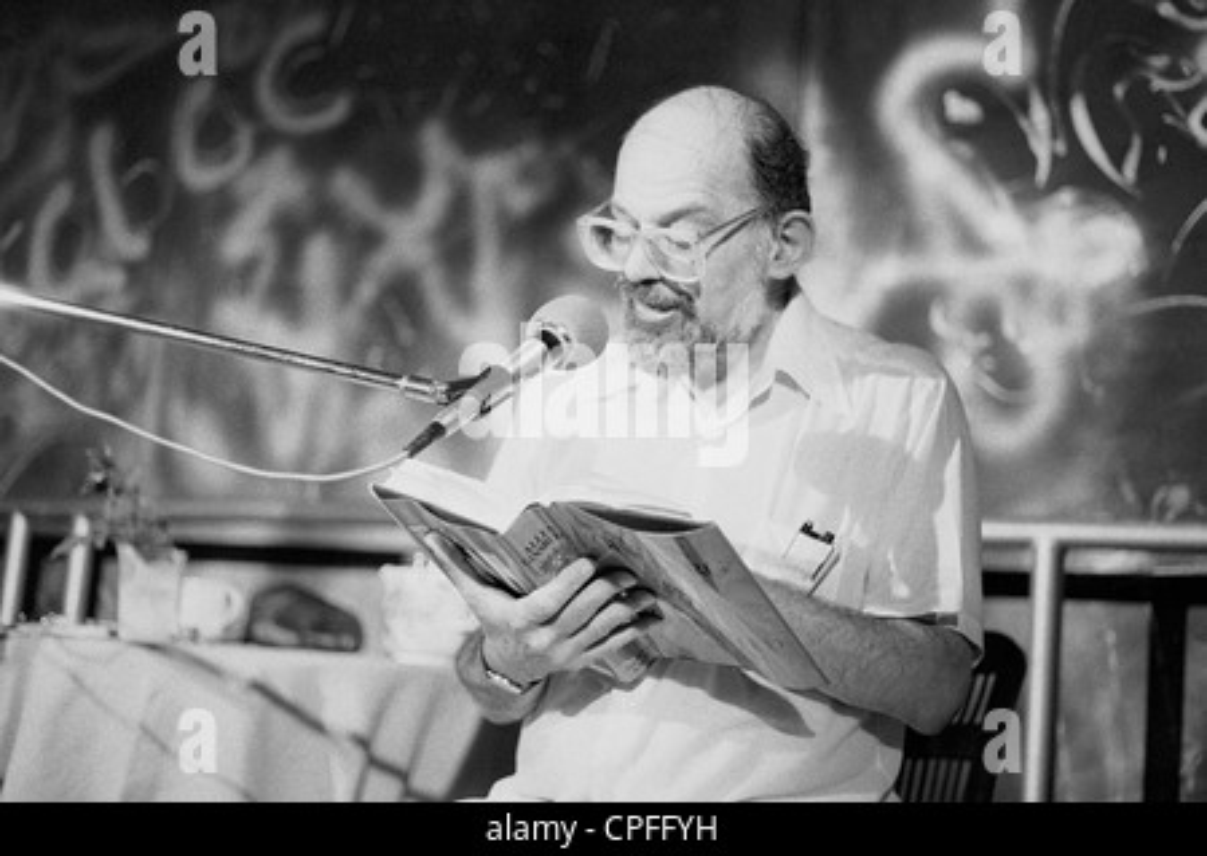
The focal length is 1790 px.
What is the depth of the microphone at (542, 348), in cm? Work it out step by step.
Opposite edges: (403, 449), (608, 339)
Real size across the view ≈ 19.6 cm
Apparent size = √((608 - 403)² + (449 - 339)²) = 233 px
Depth = focal length × real size / apparent size = 1790 × 19.6 / 233 = 150.6 cm
